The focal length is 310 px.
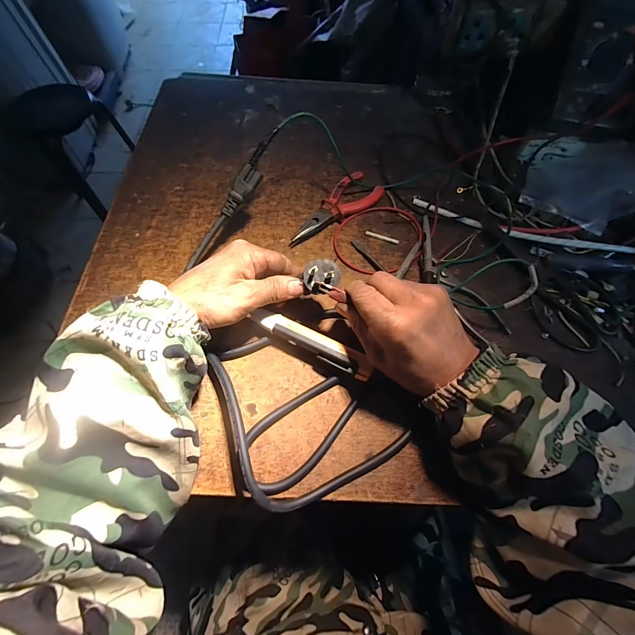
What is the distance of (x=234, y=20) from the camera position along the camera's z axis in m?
2.11

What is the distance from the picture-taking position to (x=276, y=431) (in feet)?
0.97

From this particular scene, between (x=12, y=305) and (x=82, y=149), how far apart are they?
2.871 feet

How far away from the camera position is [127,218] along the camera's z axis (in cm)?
38.8

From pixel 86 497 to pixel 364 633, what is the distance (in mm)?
369

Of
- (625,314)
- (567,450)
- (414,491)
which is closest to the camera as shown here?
(567,450)

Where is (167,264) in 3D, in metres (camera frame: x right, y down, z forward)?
(-0.177, -0.063, 0.365)

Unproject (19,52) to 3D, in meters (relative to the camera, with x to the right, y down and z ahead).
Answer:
(-1.143, -1.015, 1.190)

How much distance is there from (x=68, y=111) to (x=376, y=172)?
143.8cm

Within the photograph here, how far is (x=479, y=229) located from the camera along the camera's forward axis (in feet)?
1.33

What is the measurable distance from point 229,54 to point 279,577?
8.576 ft

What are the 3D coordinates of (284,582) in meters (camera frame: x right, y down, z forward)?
(-0.047, 0.373, 0.437)

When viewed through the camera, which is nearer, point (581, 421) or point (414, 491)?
point (581, 421)

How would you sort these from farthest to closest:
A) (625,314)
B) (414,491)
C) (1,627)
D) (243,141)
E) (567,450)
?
(243,141) → (625,314) → (414,491) → (567,450) → (1,627)

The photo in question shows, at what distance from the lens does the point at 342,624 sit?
0.38 m

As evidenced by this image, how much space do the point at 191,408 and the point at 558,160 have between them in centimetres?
57.4

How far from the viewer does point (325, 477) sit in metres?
0.28

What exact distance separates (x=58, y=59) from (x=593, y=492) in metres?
2.23

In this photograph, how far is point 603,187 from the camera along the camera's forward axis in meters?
0.40

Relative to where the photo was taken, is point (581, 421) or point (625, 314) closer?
point (581, 421)

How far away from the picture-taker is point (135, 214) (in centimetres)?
39.1

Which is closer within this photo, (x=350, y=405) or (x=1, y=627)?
(x=1, y=627)

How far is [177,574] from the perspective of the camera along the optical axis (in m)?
0.89
